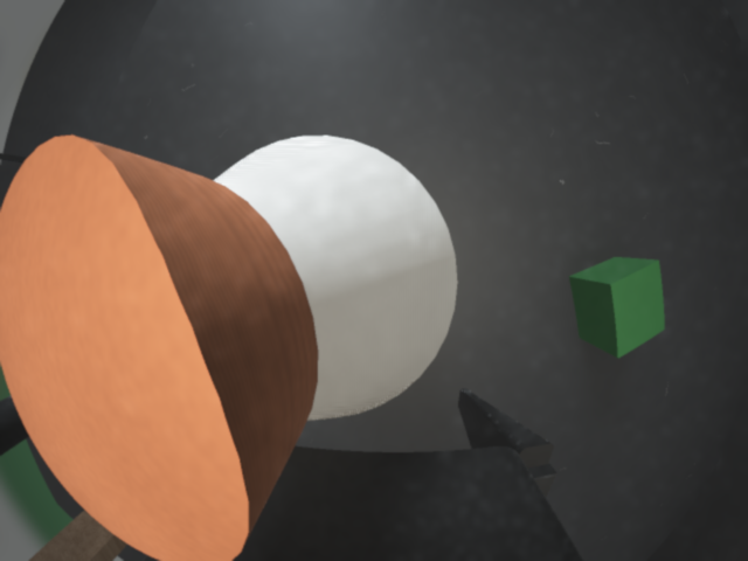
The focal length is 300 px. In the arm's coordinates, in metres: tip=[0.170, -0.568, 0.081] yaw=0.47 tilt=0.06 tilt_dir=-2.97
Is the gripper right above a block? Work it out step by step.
Block: at (618, 304)
Where the gripper would land: (379, 352)
Offset right in the image ~ 0.148 m
Offset up in the image ~ 0.047 m
Image right, in the arm's axes = (cos(yaw), sin(yaw)) = (cos(0.47), sin(0.47)) = (0.892, 0.453)
Image up, in the arm's axes = (-sin(yaw), cos(yaw)) = (-0.453, 0.892)
Move = offset right * image right + offset up * image up = 0.148 * (0.892, 0.453) + 0.047 * (-0.453, 0.892) = (0.111, 0.109) m
New position = tip + move = (0.170, -0.568) + (0.111, 0.109) = (0.281, -0.459) m
Length of the move = sqrt(0.111**2 + 0.109**2) = 0.156 m
Lined up (within 0.02 m)? 0.156 >= 0.02, so no
